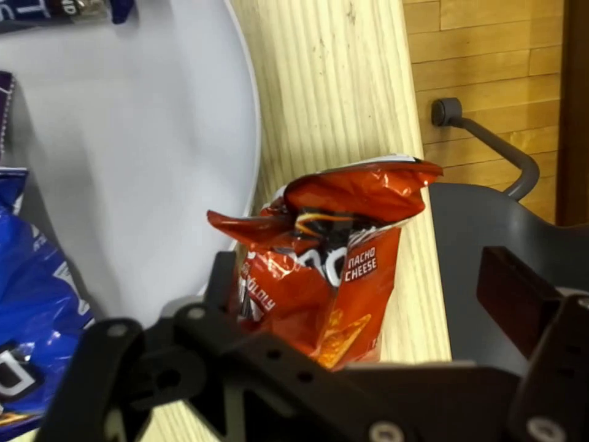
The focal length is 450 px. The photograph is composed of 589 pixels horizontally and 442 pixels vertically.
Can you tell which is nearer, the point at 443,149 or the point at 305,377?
the point at 305,377

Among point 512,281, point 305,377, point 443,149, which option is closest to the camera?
point 305,377

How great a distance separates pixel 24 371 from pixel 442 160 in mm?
979

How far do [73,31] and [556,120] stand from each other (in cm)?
112.9

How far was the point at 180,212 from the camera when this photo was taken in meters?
0.24

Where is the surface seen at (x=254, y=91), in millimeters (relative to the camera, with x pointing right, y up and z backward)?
(-20, 63, -217)

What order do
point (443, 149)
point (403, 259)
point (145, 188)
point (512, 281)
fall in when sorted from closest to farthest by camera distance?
point (512, 281)
point (145, 188)
point (403, 259)
point (443, 149)

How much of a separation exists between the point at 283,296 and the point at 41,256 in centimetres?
11.9

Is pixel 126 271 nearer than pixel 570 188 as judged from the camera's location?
Yes

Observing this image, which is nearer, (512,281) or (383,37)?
(512,281)

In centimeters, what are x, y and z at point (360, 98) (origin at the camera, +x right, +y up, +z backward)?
(3.6, 6.7, -24.5)

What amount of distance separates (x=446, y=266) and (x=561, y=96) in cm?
68.8

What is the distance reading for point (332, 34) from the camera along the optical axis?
233mm

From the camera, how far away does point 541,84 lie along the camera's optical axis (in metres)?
1.04

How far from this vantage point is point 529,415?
7.3cm

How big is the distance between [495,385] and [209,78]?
0.19 metres

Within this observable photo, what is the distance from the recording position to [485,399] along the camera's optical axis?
0.09 meters

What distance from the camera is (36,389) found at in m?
0.20

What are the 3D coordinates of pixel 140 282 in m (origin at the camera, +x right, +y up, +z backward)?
(-0.086, -0.034, -0.246)

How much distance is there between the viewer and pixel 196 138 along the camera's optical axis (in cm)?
23.1

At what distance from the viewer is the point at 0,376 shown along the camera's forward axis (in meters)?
0.19

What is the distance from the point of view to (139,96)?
0.22 m
